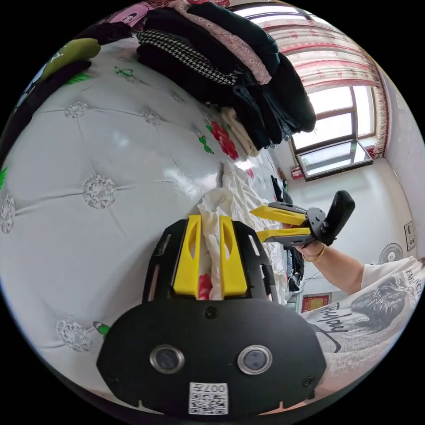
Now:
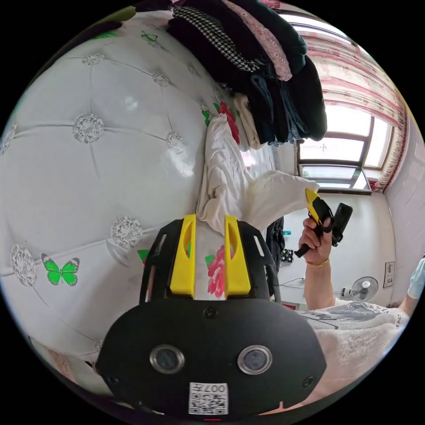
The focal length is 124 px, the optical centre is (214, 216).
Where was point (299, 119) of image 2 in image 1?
[288, 116]
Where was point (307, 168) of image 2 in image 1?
[305, 156]
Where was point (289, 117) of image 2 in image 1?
[278, 117]
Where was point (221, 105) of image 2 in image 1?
[212, 125]
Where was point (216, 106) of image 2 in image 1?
[209, 127]
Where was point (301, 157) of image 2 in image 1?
[297, 147]
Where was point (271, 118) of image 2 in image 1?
[262, 124]
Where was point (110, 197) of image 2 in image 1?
[144, 254]
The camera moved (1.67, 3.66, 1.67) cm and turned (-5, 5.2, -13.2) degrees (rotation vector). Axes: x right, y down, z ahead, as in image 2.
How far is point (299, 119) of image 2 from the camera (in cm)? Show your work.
In image 1: (288, 116)
Lens distortion: too large to triangulate
Depth by eye ≈ 40.5 cm
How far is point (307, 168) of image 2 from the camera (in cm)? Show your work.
In image 1: (305, 156)
Lens distortion: too large to triangulate
Depth by eye ≈ 239.1 cm
